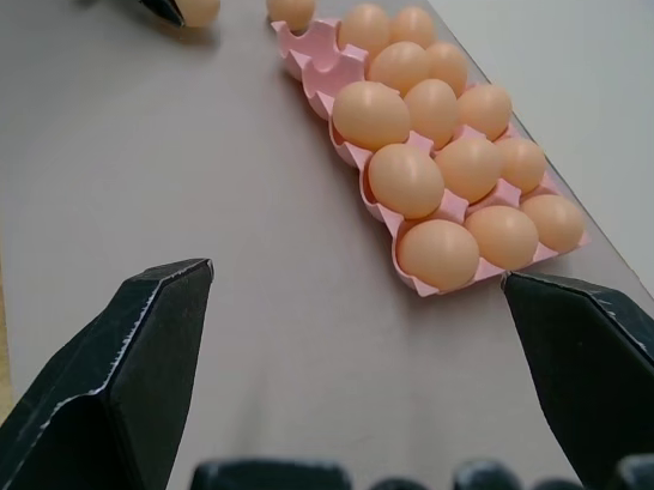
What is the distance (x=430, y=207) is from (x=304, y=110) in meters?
0.13

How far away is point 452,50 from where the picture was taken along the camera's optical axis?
34.9 cm

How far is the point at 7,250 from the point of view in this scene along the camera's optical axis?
21.7cm

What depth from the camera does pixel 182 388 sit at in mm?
82

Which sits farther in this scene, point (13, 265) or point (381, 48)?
point (381, 48)

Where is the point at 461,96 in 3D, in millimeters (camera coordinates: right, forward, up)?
(96, 339, 106)

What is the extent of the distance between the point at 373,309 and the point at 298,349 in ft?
0.16

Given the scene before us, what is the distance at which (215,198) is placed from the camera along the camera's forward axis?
0.27m

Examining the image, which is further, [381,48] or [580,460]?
[381,48]

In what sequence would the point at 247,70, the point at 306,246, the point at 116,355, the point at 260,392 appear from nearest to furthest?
the point at 116,355
the point at 260,392
the point at 306,246
the point at 247,70

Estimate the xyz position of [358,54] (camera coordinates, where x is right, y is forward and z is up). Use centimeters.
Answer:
(2.2, 33.6, 13.5)

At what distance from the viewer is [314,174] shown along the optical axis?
0.996 feet

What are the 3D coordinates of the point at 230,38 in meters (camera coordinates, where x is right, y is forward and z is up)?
(-0.072, 0.357, 0.155)

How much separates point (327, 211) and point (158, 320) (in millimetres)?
222

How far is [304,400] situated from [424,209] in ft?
0.39

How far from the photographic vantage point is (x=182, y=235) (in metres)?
0.25

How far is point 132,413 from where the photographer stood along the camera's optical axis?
0.06 metres

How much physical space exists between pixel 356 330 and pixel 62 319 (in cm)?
13.7

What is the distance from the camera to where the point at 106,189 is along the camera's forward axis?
0.827 feet

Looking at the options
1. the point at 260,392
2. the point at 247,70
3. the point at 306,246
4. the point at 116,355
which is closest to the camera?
the point at 116,355

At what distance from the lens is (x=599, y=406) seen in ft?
0.23

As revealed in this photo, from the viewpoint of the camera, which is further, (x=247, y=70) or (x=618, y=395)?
(x=247, y=70)

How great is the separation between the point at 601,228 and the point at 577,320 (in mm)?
325
